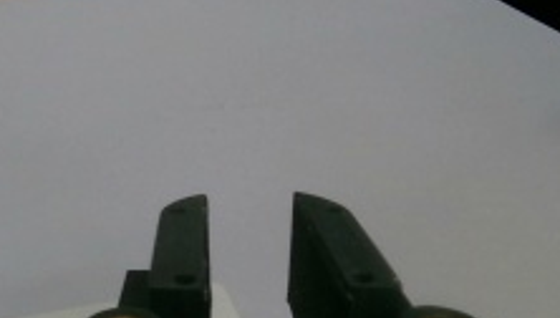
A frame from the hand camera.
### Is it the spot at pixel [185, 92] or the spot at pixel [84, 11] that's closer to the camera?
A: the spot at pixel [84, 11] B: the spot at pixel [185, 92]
B

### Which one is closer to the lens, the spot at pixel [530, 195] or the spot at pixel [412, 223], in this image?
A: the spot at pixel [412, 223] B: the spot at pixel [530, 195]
A

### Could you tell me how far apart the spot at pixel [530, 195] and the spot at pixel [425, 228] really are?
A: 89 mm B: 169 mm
A

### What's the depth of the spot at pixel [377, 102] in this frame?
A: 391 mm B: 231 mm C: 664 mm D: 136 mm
A

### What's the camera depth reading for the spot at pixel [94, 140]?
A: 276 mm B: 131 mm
A

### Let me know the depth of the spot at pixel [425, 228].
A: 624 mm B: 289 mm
B

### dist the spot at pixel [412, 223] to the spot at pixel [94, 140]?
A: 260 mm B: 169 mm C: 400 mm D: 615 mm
B

